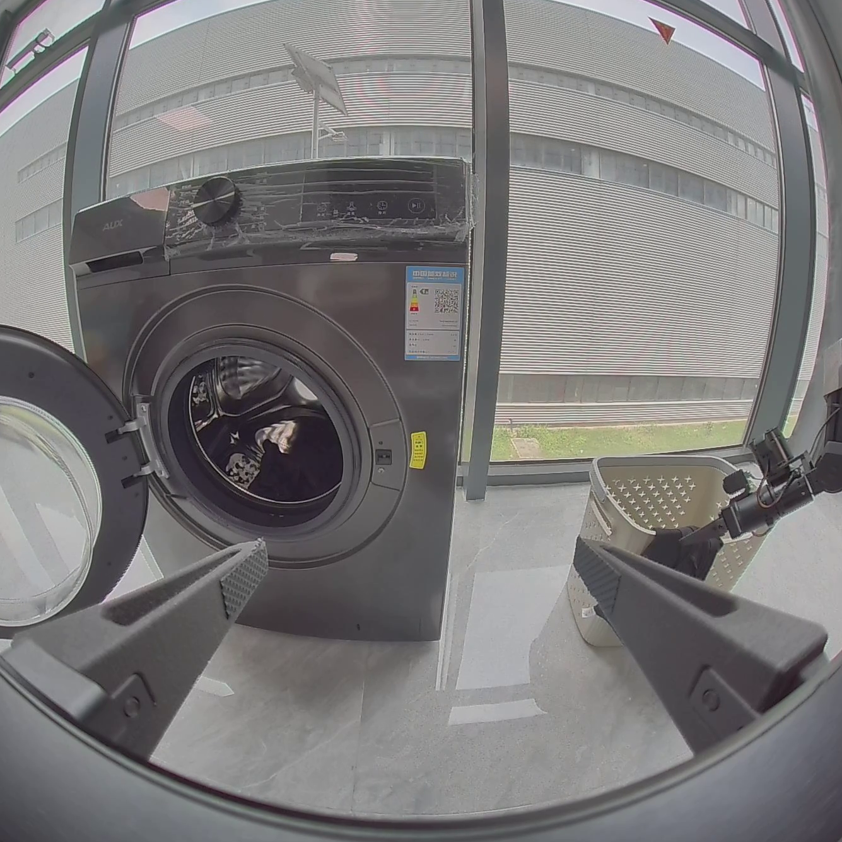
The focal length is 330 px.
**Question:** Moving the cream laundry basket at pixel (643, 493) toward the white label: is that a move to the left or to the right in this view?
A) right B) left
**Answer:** B

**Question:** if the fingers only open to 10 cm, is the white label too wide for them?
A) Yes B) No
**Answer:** B

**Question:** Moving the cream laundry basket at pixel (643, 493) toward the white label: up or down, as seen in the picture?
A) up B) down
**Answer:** A

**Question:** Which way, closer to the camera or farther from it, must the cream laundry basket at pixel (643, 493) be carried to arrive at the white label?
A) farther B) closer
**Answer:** B

